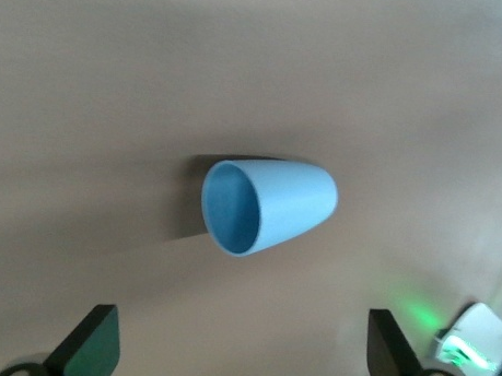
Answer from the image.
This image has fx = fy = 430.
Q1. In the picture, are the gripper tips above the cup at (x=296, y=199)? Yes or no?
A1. no

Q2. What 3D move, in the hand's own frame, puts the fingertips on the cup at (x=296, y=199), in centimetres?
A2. 3.1 centimetres to the right, 2.5 centimetres up, 17.8 centimetres forward

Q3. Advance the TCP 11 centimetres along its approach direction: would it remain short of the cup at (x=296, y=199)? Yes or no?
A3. yes

